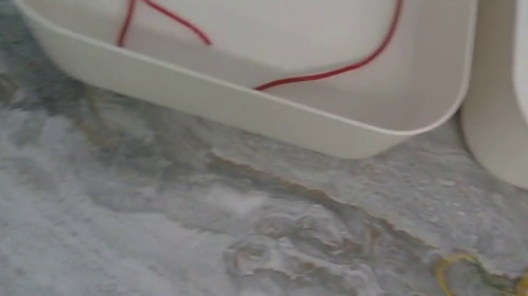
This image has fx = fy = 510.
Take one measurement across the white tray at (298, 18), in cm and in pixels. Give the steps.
Physical size: about 24.0 cm
Edges: (27, 18), (474, 18)
Apparent size = 474 - 27 = 447 px
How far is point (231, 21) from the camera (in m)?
0.34
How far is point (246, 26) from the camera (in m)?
0.34
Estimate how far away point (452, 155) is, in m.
0.37
